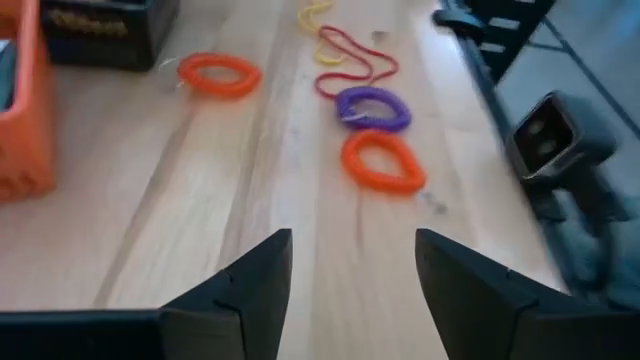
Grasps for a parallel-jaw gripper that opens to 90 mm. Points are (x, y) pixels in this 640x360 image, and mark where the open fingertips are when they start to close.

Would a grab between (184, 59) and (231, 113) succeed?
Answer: No

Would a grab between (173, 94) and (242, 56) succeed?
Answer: Yes

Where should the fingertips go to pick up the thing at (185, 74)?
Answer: [[194, 106], [242, 55]]

